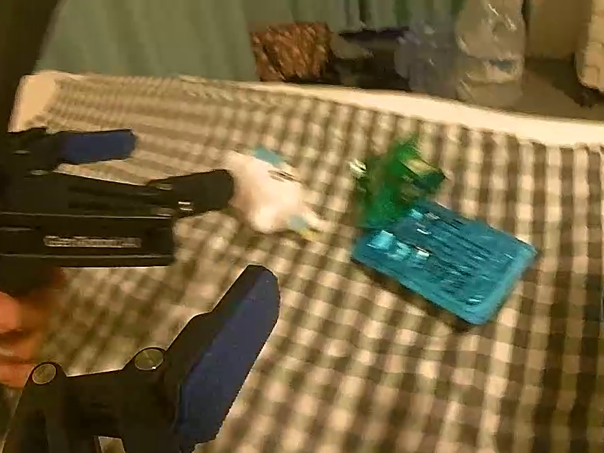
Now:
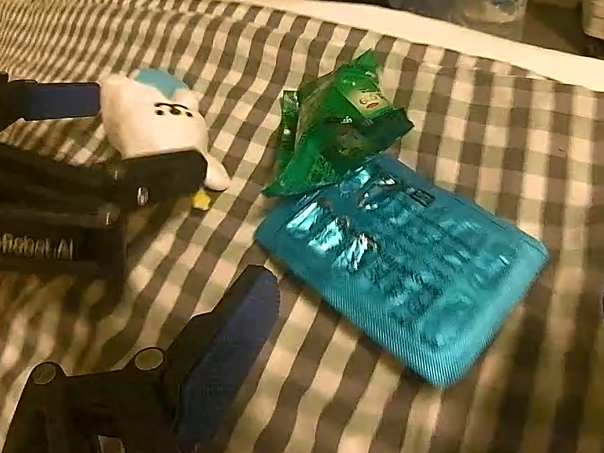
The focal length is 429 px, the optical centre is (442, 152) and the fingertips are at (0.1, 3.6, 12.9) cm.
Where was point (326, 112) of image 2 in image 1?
[392, 175]
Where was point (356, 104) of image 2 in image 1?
[412, 169]
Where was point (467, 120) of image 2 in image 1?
[480, 175]
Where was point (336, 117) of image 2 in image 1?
[400, 178]
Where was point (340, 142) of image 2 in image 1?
[404, 193]
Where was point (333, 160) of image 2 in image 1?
[399, 205]
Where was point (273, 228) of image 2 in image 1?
[361, 249]
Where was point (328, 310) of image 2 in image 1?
[403, 293]
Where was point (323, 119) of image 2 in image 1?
[390, 180]
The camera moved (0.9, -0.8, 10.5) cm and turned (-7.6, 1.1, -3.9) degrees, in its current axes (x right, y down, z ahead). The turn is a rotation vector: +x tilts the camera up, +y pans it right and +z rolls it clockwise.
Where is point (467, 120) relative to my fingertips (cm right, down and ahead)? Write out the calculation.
In image 1: (480, 175)
Lens distortion: small
Without the rotation = (480, 175) rotated by (7.6, -1.1, 3.9) degrees = (472, 120)
Disparity in x = 472 - 467 = 5 px, too small to triangulate
Depth ≈ 19.3 cm
Right of the camera = (x - centre x) · depth / focal length = (467 - 442) · 19.3 / 429 = 1.1 cm
Down from the camera = (y - centre y) · depth / focal length = (120 - 152) · 19.3 / 429 = -1.4 cm
From the fingertips = (right, down, depth) - fingertips = (1.1, -1.4, 19.3) - (0.1, 3.6, 12.9) = (1.0, -5.0, 6.4) cm
Would closing now pinch that exact spot? no
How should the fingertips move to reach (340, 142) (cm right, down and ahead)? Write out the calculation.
In image 1: (404, 193)
Lens distortion: small
Without the rotation = (404, 193) rotated by (7.6, -1.1, 3.9) degrees = (395, 133)
Disparity in x = 395 - 340 = 55 px
Pixels from centre = 395 - 442 = -47 px
Depth = (focal length · move right - pixels from centre · move ahead) / disparity = (429 · 0.9 - (-47) · 10.5) / 55 = (386.1 - (-493.5)) / 55 = 879.6 / 55 = 16.0 cm
Right of the camera = (x - centre x) · depth / focal length = (340 - 442) · 16.0 / 429 = -3.8 cm
Down from the camera = (y - centre y) · depth / focal length = (142 - 152) · 16.0 / 429 = -0.4 cm
From the fingertips = (right, down, depth) - fingertips = (-3.8, -0.4, 16.0) - (0.1, 3.6, 12.9) = (-3.9, -4.0, 3.1) cm
Would closing now pinch that exact spot? no
